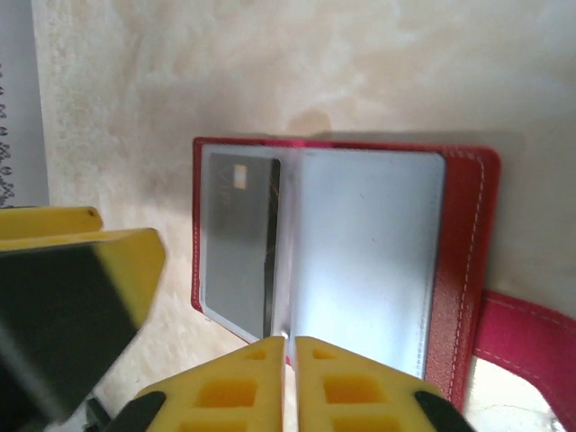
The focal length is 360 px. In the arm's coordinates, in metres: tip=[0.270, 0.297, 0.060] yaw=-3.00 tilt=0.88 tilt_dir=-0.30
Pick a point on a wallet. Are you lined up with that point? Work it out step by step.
Wallet: at (351, 245)
Going straight down, the gripper lands at: (384, 310)
Error right in the picture ≈ -0.014 m
Error up in the picture ≈ 0.021 m
Picture right, in the arm's axes = (cos(yaw), sin(yaw)) = (cos(-3.00), sin(-3.00)) = (-0.990, -0.141)
Picture up, in the arm's axes = (-sin(yaw), cos(yaw)) = (0.141, -0.990)
Move = error right · picture right + error up · picture up = -0.014 · (-0.990, -0.141) + 0.021 · (0.141, -0.990) = (0.017, -0.019) m
Target = tip + move = (0.270, 0.297) + (0.017, -0.019) = (0.287, 0.278) m
Distance to move = √(0.017² + (-0.019)²) = 0.025 m
Lined up (within 0.02 m)? 0.025 ≥ 0.02, so no
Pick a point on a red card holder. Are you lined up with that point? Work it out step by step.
Red card holder: at (472, 166)
Going straight down, the gripper lands at: (384, 310)
Error right in the picture ≈ 0.026 m
Error up in the picture ≈ 0.049 m
Picture right, in the arm's axes = (cos(yaw), sin(yaw)) = (cos(-3.00), sin(-3.00)) = (-0.990, -0.141)
Picture up, in the arm's axes = (-sin(yaw), cos(yaw)) = (0.141, -0.990)
Move = error right · picture right + error up · picture up = 0.026 · (-0.990, -0.141) + 0.049 · (0.141, -0.990) = (-0.019, -0.052) m
Target = tip + move = (0.270, 0.297) + (-0.019, -0.052) = (0.251, 0.245) m
Distance to move = √((-0.019)² + (-0.052)²) = 0.055 m
Lined up (within 0.02 m)? 0.055 ≥ 0.02, so no
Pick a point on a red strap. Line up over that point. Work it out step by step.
Red strap: at (525, 337)
Going straight down, the gripper lands at: (384, 310)
Error right in the picture ≈ 0.042 m
Error up in the picture ≈ 0.001 m
Picture right, in the arm's axes = (cos(yaw), sin(yaw)) = (cos(-3.00), sin(-3.00)) = (-0.990, -0.141)
Picture up, in the arm's axes = (-sin(yaw), cos(yaw)) = (0.141, -0.990)
Move = error right · picture right + error up · picture up = 0.042 · (-0.990, -0.141) + 0.001 · (0.141, -0.990) = (-0.041, -0.007) m
Target = tip + move = (0.270, 0.297) + (-0.041, -0.007) = (0.229, 0.290) m
Distance to move = √((-0.041)² + (-0.007)²) = 0.042 m
Lined up to begin with (within 0.02 m)? 0.042 ≥ 0.02, so no
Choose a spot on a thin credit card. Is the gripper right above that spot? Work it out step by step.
Thin credit card: at (240, 227)
Going straight down, the gripper lands at: (384, 310)
Error right in the picture ≈ -0.079 m
Error up in the picture ≈ 0.022 m
Picture right, in the arm's axes = (cos(yaw), sin(yaw)) = (cos(-3.00), sin(-3.00)) = (-0.990, -0.141)
Picture up, in the arm's axes = (-sin(yaw), cos(yaw)) = (0.141, -0.990)
Move = error right · picture right + error up · picture up = -0.079 · (-0.990, -0.141) + 0.022 · (0.141, -0.990) = (0.081, -0.011) m
Target = tip + move = (0.270, 0.297) + (0.081, -0.011) = (0.351, 0.286) m
Distance to move = √(0.081² + (-0.011)²) = 0.082 m
Lined up (within 0.02 m)? 0.082 ≥ 0.02, so no
